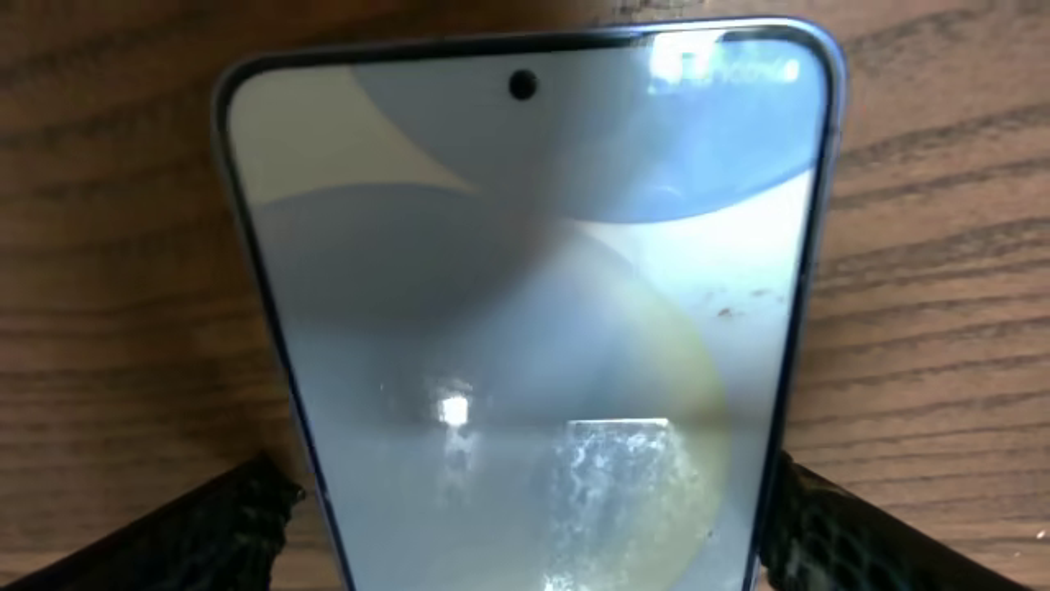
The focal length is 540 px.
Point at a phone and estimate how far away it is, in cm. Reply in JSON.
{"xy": [530, 202], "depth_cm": 7.1}
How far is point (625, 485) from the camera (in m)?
0.089
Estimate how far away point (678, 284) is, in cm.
7.6
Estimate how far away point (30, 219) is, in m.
0.076
